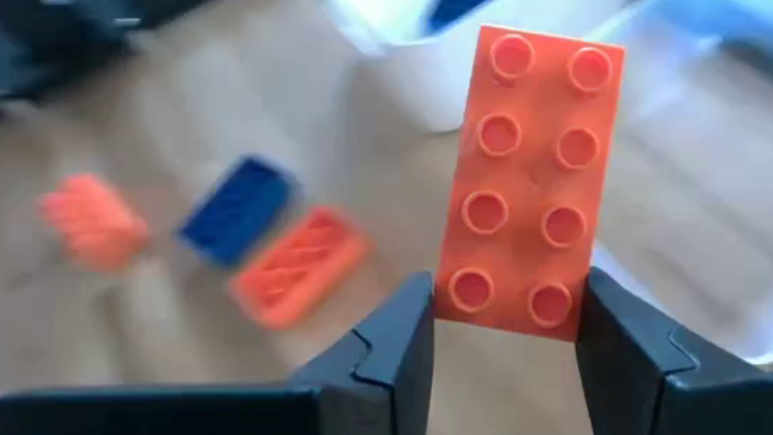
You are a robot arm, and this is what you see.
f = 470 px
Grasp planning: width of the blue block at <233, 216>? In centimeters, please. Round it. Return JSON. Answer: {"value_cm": 4}
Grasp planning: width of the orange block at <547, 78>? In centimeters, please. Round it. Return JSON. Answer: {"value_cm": 3}
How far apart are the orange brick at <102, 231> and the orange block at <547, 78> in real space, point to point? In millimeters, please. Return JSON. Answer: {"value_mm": 296}
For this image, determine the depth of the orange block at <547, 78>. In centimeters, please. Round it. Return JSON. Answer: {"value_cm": 10}
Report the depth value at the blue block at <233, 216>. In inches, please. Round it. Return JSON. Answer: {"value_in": 11}
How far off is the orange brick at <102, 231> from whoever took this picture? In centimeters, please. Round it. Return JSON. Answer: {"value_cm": 28}
